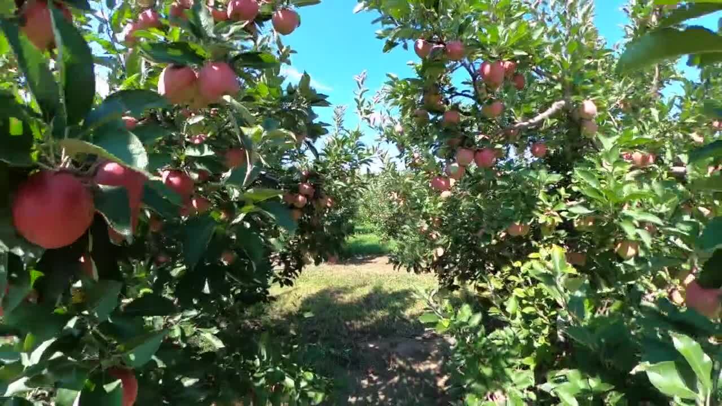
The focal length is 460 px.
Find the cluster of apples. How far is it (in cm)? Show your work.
Position in the image: (198, 84)
Edges: (158, 87), (237, 81)
Size in pixels = √((237 - 158)² + (87 - 81)²) = 79 px
True size ≈ 12.3 cm
Depth = focal length × true size / size in pixels = 460 × 12.3 / 79 = 71.6 cm
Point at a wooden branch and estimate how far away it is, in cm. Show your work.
Position in the image: (536, 118)
Edges: (496, 134), (566, 104)
Size in pixels = √((566 - 496)² + (134 - 104)²) = 76 px
True size ≈ 23.1 cm
Depth = focal length × true size / size in pixels = 460 × 23.1 / 76 = 139.8 cm
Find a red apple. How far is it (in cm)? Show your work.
Position in the image: (52, 208)
Edges: (12, 211), (95, 207)
Size in pixels = √((95 - 12)² + (211 - 207)²) = 83 px
True size ≈ 8.0 cm
Depth = focal length × true size / size in pixels = 460 × 8.0 / 83 = 44.3 cm
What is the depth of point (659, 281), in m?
1.15
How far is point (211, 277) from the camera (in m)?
0.78
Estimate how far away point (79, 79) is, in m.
0.45
